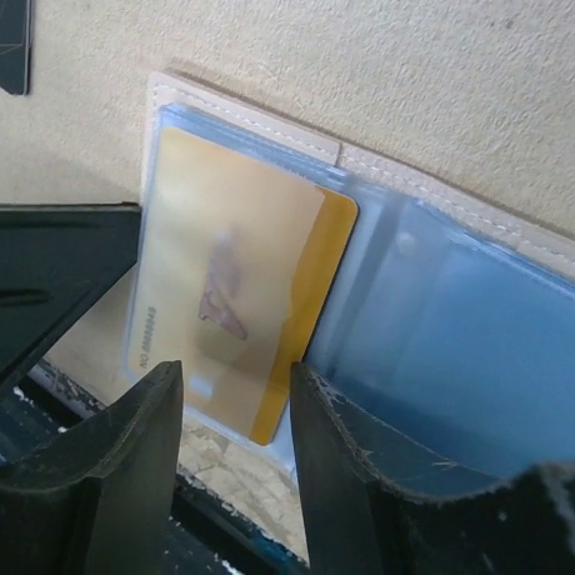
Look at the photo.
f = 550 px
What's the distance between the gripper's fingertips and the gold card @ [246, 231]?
4.0 centimetres

